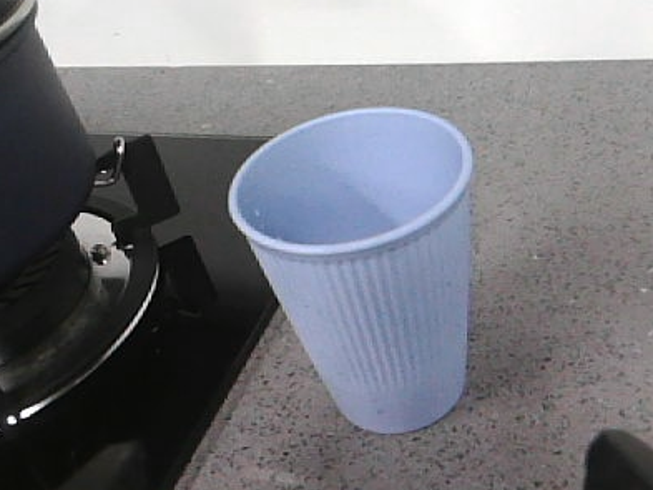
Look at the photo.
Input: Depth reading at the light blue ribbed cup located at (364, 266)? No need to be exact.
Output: 24 cm.
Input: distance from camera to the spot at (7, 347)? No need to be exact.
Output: 37 cm.
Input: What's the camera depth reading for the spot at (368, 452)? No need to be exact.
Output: 31 cm.
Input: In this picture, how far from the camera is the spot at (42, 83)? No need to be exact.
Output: 34 cm.
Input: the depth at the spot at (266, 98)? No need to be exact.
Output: 55 cm.
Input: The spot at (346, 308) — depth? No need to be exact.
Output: 26 cm.
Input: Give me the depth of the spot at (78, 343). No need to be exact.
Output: 38 cm.
